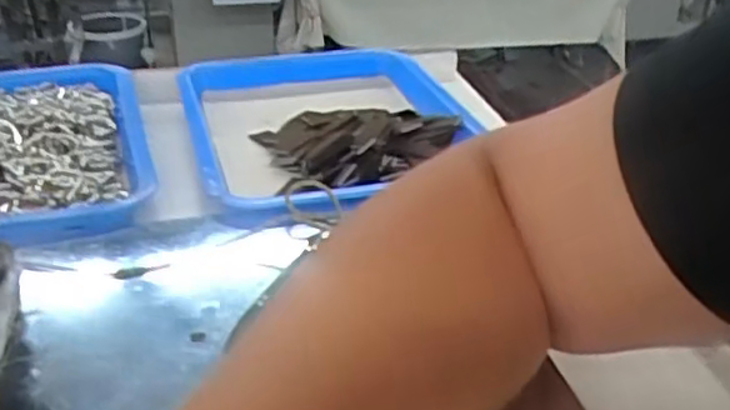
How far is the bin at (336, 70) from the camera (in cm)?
64.8
